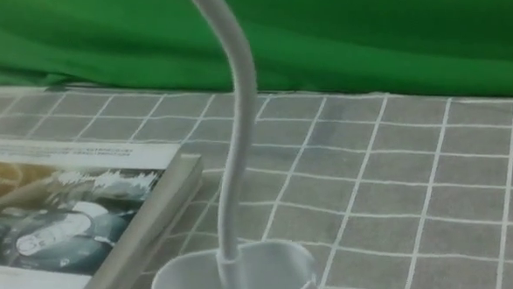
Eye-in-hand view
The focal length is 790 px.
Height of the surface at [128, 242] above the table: 2.8 cm
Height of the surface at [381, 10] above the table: 6.5 cm
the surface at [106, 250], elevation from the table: 3.5 cm
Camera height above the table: 29.5 cm
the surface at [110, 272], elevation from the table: 2.5 cm
